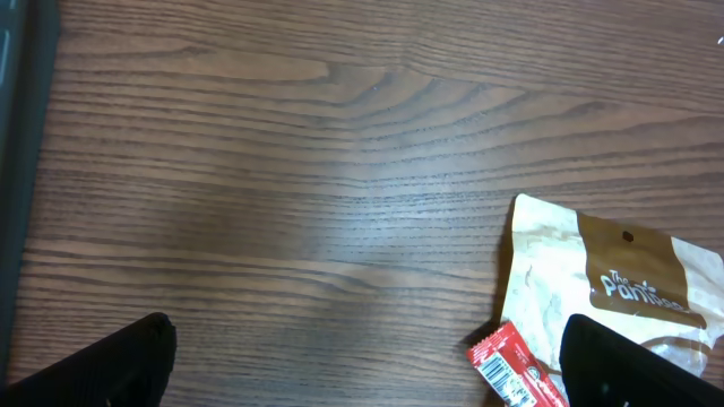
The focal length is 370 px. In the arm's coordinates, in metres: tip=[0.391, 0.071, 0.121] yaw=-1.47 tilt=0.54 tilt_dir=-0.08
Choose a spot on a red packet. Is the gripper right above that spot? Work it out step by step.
Red packet: at (501, 357)
Going straight down, the gripper lands at: (339, 276)
Offset right in the image ≈ 0.094 m
Offset up in the image ≈ -0.046 m
Image right, in the arm's axes = (cos(yaw), sin(yaw)) = (cos(-1.47), sin(-1.47)) = (0.101, -0.995)
Image up, in the arm's axes = (-sin(yaw), cos(yaw)) = (0.995, 0.101)
Move = offset right · image right + offset up · image up = 0.094 · (0.101, -0.995) + (-0.046) · (0.995, 0.101) = (-0.036, -0.098) m
New position = tip + move = (0.391, 0.071) + (-0.036, -0.098) = (0.355, -0.027) m
Length of the move = √((-0.036)² + (-0.098)²) = 0.104 m
Lined up (within 0.02 m)? 0.104 ≥ 0.02, so no
